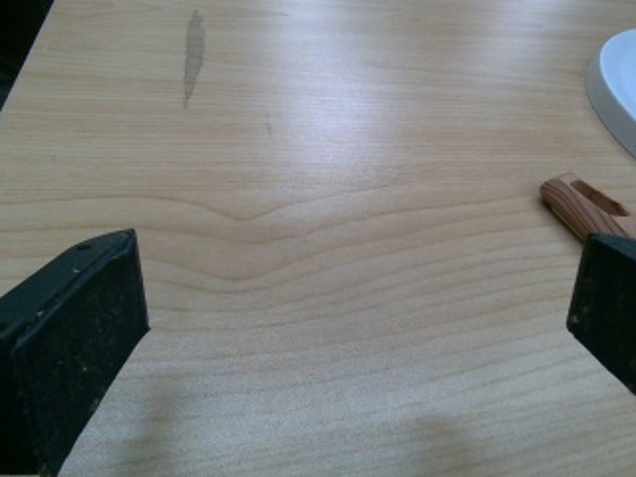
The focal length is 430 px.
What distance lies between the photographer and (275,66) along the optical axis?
216mm

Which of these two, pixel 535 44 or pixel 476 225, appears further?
pixel 535 44

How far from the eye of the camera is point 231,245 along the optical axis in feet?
0.468

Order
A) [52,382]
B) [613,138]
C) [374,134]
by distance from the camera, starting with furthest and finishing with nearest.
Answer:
[613,138] > [374,134] > [52,382]

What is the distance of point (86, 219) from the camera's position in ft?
0.465

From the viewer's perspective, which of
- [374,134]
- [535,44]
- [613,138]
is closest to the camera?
[374,134]

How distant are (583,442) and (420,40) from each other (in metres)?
0.219

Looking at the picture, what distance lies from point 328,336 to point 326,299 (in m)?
0.013

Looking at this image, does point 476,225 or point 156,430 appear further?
point 476,225

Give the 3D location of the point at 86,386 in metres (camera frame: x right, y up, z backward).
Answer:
(-0.037, -0.024, -0.068)

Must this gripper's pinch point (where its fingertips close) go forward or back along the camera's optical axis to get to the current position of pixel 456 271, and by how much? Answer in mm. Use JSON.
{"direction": "forward", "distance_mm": 36}

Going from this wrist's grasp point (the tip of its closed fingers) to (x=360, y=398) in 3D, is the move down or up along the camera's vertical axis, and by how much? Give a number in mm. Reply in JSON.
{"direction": "down", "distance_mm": 41}

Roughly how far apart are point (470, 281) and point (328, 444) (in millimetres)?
72

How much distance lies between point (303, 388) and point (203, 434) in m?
0.027

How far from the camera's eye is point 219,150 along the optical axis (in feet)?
0.562

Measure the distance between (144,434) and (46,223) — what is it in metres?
0.079

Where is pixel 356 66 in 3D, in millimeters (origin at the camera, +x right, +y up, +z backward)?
(20, 90, -225)

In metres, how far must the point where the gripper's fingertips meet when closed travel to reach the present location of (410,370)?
0.041

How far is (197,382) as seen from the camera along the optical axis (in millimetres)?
113

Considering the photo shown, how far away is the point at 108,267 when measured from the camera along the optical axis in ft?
0.239

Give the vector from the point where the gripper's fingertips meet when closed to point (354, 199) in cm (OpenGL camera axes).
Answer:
(0.5, 1.7, -5.1)

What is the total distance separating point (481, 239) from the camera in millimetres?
158

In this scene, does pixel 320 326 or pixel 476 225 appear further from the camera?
pixel 476 225

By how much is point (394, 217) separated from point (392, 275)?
0.086ft

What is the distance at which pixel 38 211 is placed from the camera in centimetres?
14.2

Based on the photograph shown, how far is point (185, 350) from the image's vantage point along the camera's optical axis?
118 millimetres

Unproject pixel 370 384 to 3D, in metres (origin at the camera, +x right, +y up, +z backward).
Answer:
(0.014, -0.040, -0.119)
